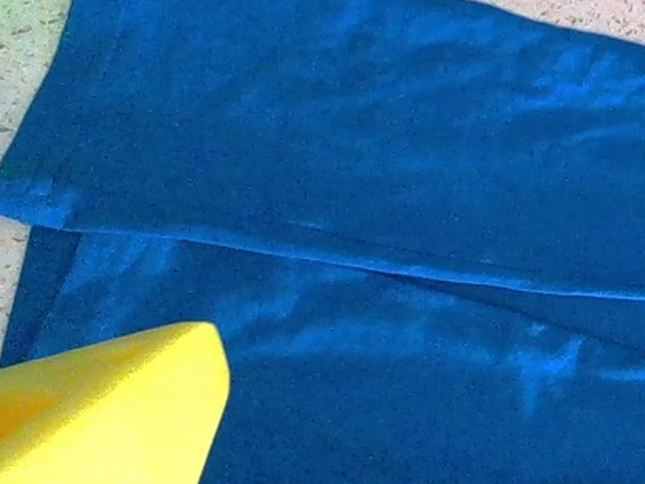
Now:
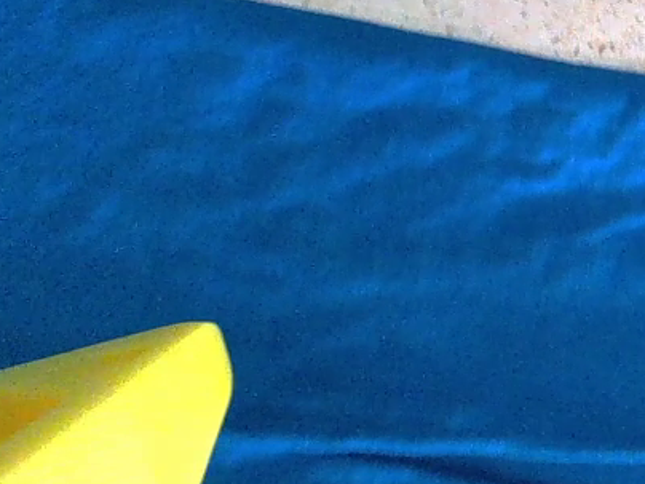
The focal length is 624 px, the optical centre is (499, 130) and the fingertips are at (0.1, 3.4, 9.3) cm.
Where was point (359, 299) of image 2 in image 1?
[418, 171]
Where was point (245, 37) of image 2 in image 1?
out of view
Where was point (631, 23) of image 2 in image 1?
[592, 6]
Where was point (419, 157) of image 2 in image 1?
[458, 77]
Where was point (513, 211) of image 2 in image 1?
[520, 118]
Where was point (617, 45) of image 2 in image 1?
[583, 19]
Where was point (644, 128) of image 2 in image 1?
[606, 65]
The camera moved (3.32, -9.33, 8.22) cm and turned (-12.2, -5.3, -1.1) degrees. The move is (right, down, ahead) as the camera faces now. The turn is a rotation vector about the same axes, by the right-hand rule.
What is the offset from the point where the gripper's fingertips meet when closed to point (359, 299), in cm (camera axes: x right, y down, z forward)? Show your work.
Same point in image 1: (418, 171)
Lens distortion: small
Without the rotation = (418, 171) rotated by (12.2, 5.3, 1.1) degrees = (476, 36)
Disparity in y = 36 - 299 = -263 px
Pixels from centre = 36 - 130 = -94 px
Depth = (focal length * move down - pixels from centre * move ahead) / disparity = (624 * (-9.33) - (-94) * 8.22) / (-263) = (-5821.92 - (-772.68)) / (-263) = -5049.24 / (-263) = 19.2 cm
Right of the camera = (x - centre x) * depth / focal length = (359 - 499) * 19.2 / 624 = -4.3 cm
Down from the camera = (y - centre y) * depth / focal length = (299 - 130) * 19.2 / 624 = 5.2 cm
From the fingertips = (right, down, depth) - fingertips = (-4.3, 5.2, 19.2) - (0.1, 3.4, 9.3) = (-4.4, 1.8, 9.9) cm
Between the fingers? no
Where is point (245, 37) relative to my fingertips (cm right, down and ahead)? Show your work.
Same point in image 1: out of view, so can't triangulate
Depth ~ 18.2 cm
Right of the camera = (x - centre x) * depth / focal length = (245 - 499) * 18.2 / 624 = -7.4 cm
Down from the camera = (y - centre y) * depth / focal length = (37 - 130) * 18.2 / 624 = -2.7 cm
From the fingertips = (right, down, depth) - fingertips = (-7.4, -2.7, 18.2) - (0.1, 3.4, 9.3) = (-7.5, -6.1, 8.9) cm
Between the fingers? no
